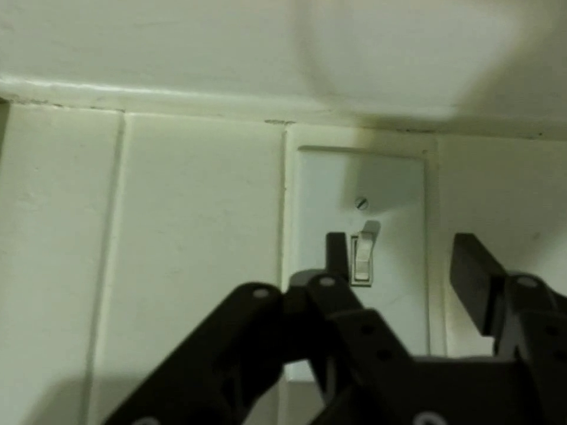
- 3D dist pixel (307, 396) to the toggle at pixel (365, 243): 78 millimeters
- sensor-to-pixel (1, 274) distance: 208 millimeters
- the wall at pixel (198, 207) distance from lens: 221 millimeters
